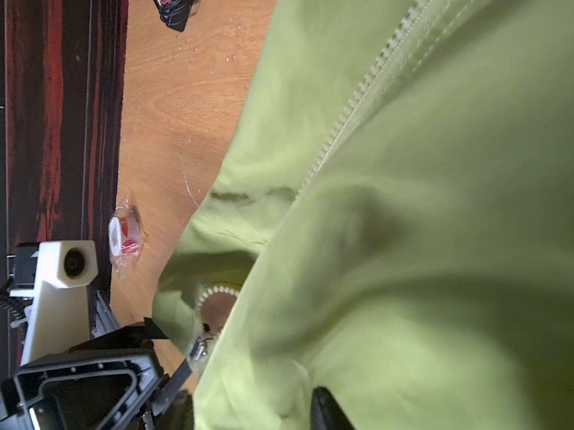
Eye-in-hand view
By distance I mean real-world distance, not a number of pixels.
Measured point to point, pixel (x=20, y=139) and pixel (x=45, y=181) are 7.0 centimeters apart.
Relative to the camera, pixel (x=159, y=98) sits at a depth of 38.5 centimeters.
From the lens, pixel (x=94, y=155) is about 54.6 centimeters away.
